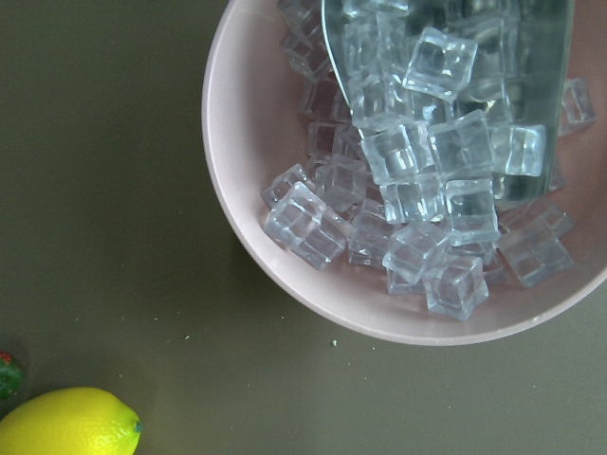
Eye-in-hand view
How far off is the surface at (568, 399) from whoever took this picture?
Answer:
About 287 mm
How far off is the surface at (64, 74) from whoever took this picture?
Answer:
About 300 mm
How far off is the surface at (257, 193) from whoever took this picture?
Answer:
About 235 mm
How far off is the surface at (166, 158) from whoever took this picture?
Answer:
About 298 mm
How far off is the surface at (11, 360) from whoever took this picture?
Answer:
About 300 mm
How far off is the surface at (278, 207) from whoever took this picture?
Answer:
About 225 mm
